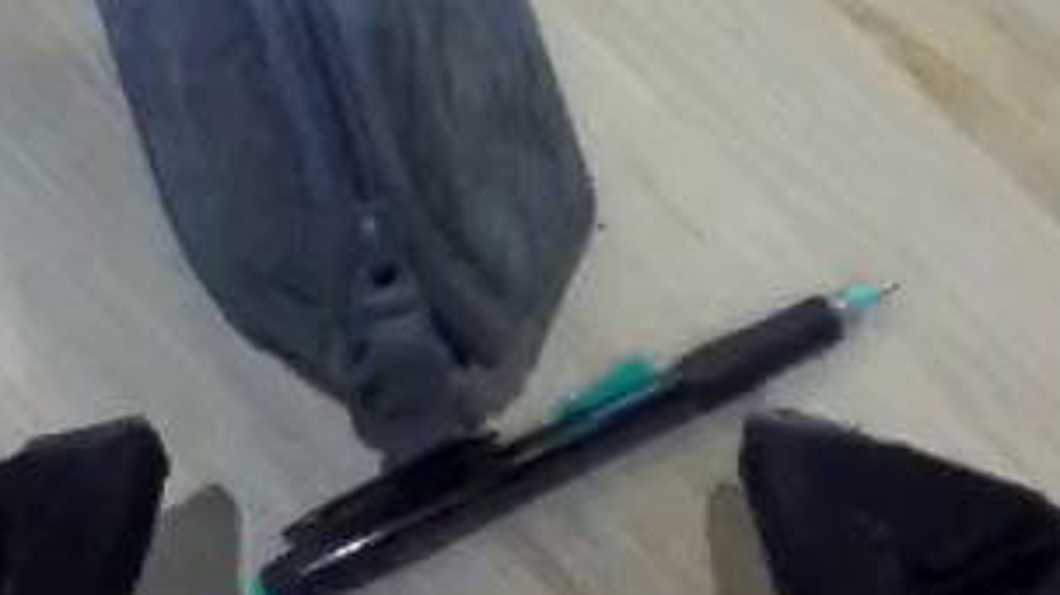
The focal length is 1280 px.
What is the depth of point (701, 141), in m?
0.279
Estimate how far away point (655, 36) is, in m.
0.284
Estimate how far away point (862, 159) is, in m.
0.279
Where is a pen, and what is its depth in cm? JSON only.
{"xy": [554, 449], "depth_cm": 25.3}
